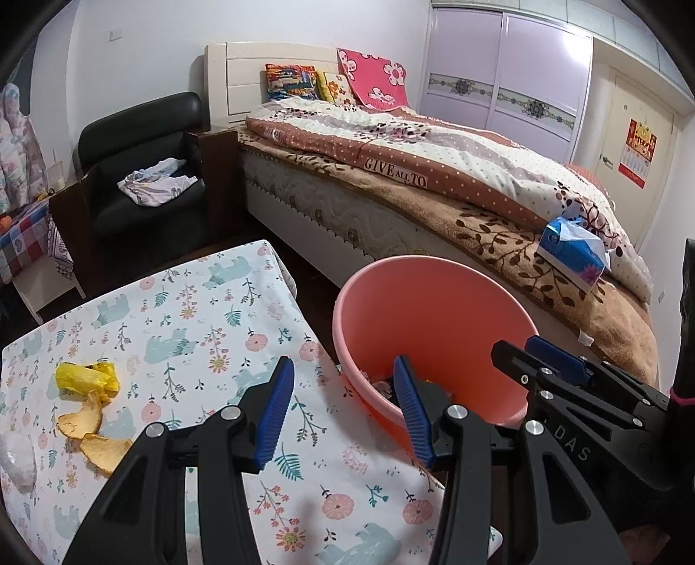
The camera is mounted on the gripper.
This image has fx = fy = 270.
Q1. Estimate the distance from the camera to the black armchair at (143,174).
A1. The depth of the black armchair at (143,174) is 89.3 centimeters.

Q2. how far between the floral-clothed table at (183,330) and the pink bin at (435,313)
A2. Going straight from the floral-clothed table at (183,330) to the pink bin at (435,313) covers 31.1 centimeters.

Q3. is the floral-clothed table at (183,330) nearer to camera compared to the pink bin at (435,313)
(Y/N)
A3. Y

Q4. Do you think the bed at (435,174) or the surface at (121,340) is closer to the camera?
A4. Checking the bed at (435,174) against the surface at (121,340), the one with less depth is the surface at (121,340).

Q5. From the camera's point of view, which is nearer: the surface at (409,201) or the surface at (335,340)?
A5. When the surface at (409,201) and the surface at (335,340) are compared by distance to the camera, the closer is the surface at (335,340).

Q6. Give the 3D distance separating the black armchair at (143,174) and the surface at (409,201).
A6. A string stretched from the black armchair at (143,174) to the surface at (409,201) would measure 119.6 centimeters.

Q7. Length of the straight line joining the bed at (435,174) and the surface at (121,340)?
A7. A string stretched from the bed at (435,174) to the surface at (121,340) would measure 62.3 centimeters.

